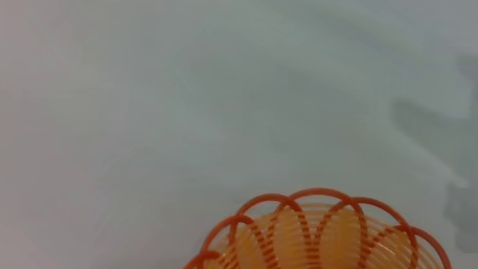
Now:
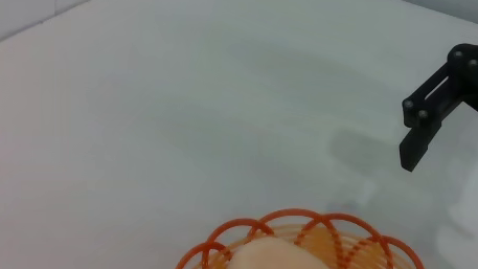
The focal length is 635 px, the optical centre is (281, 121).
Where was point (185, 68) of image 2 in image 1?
[207, 25]
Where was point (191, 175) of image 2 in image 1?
[210, 139]
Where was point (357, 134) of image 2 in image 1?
[378, 109]
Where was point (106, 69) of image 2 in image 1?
[126, 20]
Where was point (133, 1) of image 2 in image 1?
out of view
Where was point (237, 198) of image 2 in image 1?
[255, 167]
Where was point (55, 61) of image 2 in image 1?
[74, 6]
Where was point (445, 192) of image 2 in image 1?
[464, 177]
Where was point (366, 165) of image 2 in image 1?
[386, 143]
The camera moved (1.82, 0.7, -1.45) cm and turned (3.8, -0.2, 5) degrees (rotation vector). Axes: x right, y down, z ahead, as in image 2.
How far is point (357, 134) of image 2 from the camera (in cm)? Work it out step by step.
Match in image 1: (378, 109)
Lens distortion: small
With the camera's turn undone = (378, 109) rotated by (-3.8, 0.2, -5) degrees = (381, 143)
Disparity in x = 381 − 357 = 24 px
Pixels from centre = 381 − 281 = 100 px
Depth = (focal length × move right − pixels from centre × move ahead) ÷ disparity = (635 × 1.82 − 100 × (-1.45)) ÷ 24 = (1155.7 − (-145)) ÷ 24 = 1300.7 ÷ 24 = 54.2 cm
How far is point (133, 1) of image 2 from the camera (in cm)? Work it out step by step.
Match in image 1: out of view, so can't triangulate
Estimated depth ≈ 66.2 cm
